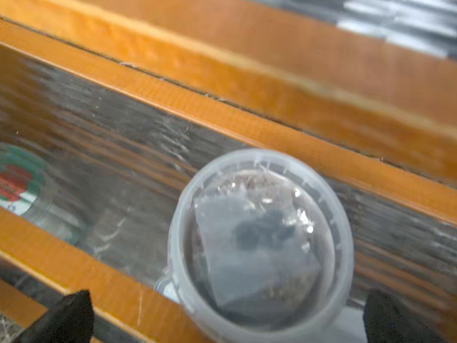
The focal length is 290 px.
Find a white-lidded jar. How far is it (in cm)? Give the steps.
Location: (261, 238)
Endpoints: (184, 308), (334, 193)
Span in the image = sqrt((334 - 184)**2 + (308 - 193)**2) = 189 px
Actual span ~ 6.7 cm
Depth = focal length * actual span / span in the image = 290 * 6.7 / 189 = 10.3 cm
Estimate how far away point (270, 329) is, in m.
0.09
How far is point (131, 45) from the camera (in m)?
0.05
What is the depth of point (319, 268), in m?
0.10
